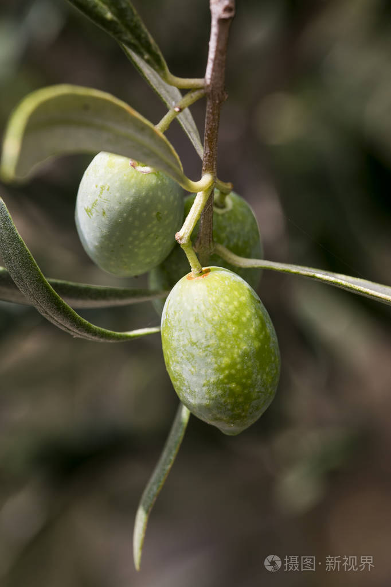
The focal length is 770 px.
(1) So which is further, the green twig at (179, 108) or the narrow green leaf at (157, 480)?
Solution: the narrow green leaf
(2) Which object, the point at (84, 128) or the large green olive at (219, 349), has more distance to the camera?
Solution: the large green olive at (219, 349)
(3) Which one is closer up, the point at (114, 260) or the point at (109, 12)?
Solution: the point at (109, 12)
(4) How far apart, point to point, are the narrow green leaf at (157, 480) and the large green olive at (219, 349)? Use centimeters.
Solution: approximately 3.6 centimetres
